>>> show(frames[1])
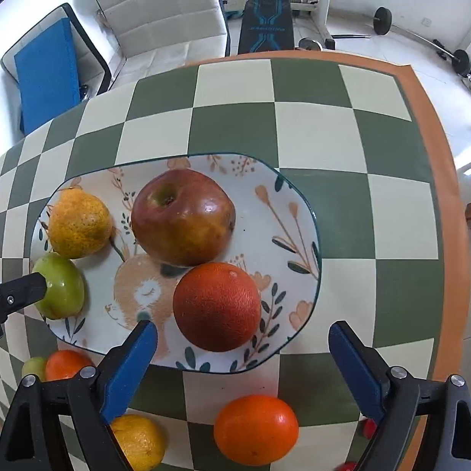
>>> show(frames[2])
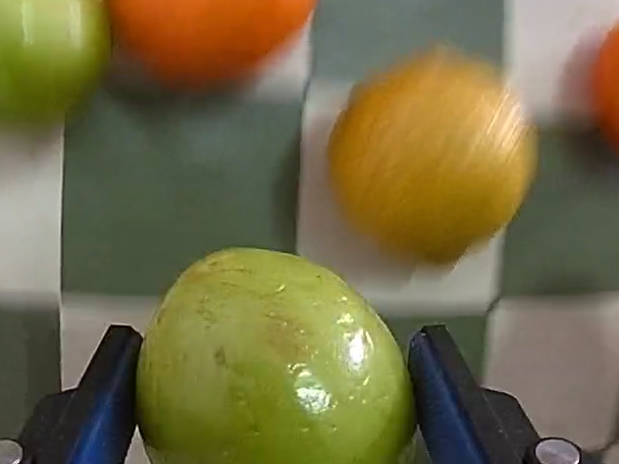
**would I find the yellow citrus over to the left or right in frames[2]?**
right

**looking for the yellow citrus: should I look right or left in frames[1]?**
left

